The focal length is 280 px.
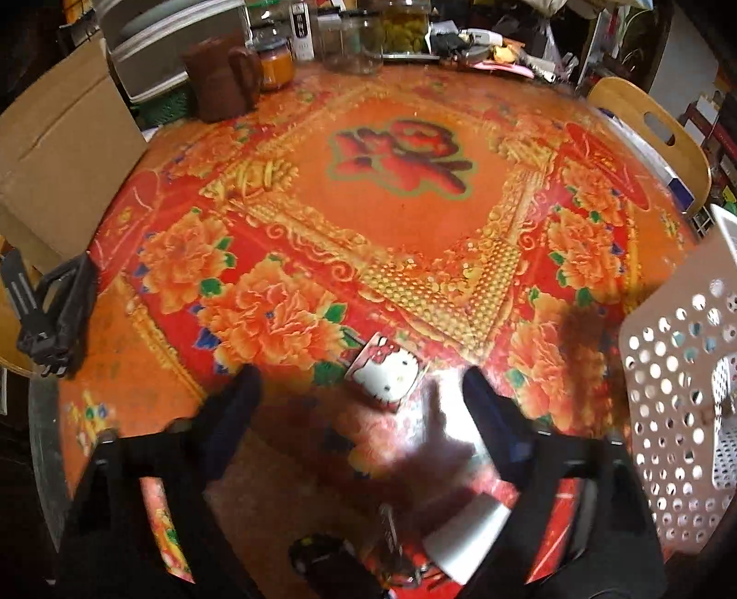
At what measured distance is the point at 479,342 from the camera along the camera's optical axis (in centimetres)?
15.7

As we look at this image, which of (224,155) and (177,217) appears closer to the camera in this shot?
(177,217)

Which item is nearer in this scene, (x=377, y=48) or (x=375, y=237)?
(x=375, y=237)

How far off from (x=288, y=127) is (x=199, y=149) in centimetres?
11.2

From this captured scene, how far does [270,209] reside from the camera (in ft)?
0.69

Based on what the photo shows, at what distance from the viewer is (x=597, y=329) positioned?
15.3cm

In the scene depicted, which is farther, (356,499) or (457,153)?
(457,153)

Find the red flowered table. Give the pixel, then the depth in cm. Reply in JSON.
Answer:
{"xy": [396, 221], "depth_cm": 20.0}

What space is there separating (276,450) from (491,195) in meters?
0.24

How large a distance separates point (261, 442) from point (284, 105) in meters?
0.36

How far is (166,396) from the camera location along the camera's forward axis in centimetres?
14.6

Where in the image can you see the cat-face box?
(386, 371)

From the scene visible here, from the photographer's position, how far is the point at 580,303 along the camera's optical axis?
0.535 ft

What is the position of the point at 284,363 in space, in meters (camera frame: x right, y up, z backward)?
(-0.044, -0.043, -0.157)

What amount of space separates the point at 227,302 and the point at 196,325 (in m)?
0.03

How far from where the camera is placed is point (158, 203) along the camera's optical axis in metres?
0.23

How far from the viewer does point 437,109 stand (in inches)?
10.98

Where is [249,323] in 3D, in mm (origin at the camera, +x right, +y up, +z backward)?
(-70, -21, -168)

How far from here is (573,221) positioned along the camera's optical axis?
197 millimetres
